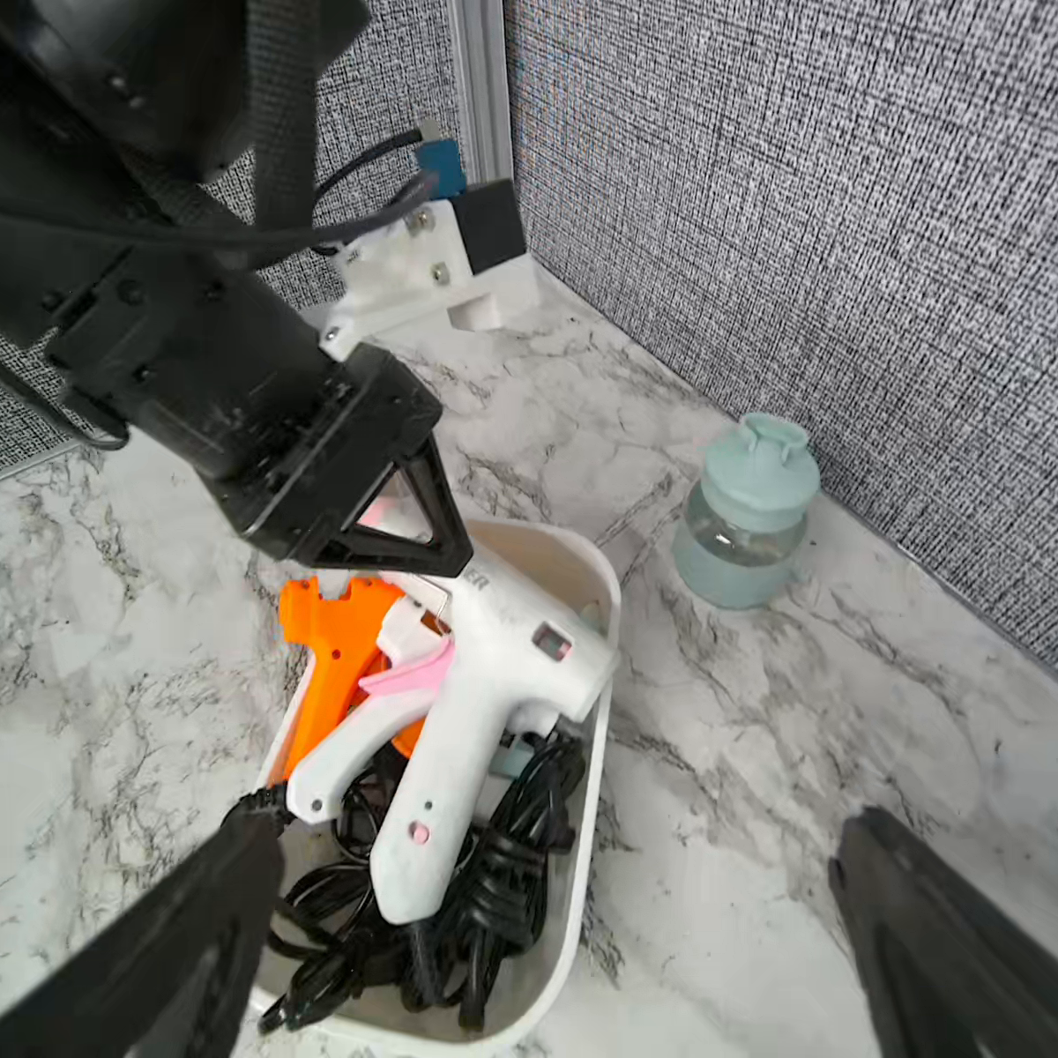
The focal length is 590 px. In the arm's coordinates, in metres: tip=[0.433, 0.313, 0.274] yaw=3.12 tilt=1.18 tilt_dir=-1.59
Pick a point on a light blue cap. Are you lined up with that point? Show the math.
Light blue cap: at (759, 465)
Going straight down, the gripper lands at: (559, 983)
Gap right in the image ≈ 0.116 m
Gap up in the image ≈ 0.229 m
Image right, in the arm's axes = (cos(yaw), sin(yaw)) = (cos(3.12), sin(3.12)) = (-1.000, 0.022)
Image up, in the arm's axes = (-sin(yaw), cos(yaw)) = (-0.022, -1.000)
Move = gap right × image right + gap up × image up = 0.116 × (-1.000, 0.022) + 0.229 × (-0.022, -1.000) = (-0.121, -0.226) m
Goal = tip + move = (0.433, 0.313) + (-0.121, -0.226) = (0.312, 0.087) m
Length of the move = √((-0.121)² + (-0.226)²) = 0.256 m
Lined up (within 0.02 m)? 0.256 ≥ 0.02, so no
